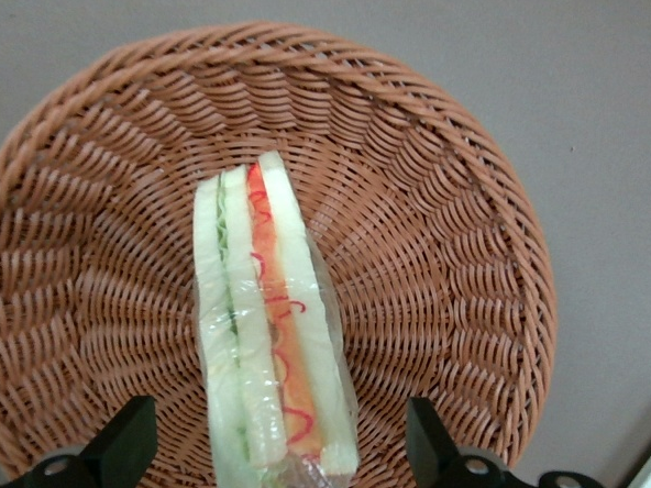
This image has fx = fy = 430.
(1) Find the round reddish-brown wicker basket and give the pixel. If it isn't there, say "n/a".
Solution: [445, 250]
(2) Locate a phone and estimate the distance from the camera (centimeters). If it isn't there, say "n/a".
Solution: n/a
